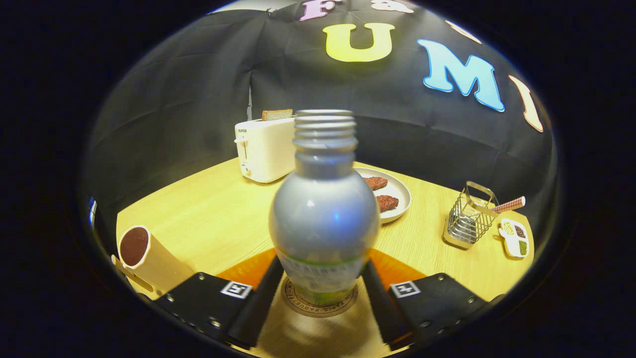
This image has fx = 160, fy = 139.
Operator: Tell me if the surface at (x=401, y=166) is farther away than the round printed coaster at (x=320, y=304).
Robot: Yes
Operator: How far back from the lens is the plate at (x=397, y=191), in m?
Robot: 0.317
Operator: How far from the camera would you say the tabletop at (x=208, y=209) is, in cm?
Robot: 31.1
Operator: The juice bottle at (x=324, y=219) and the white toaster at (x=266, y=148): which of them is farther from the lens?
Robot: white toaster
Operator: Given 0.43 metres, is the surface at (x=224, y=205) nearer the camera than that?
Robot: Yes
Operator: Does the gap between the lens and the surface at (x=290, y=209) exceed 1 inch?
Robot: Yes
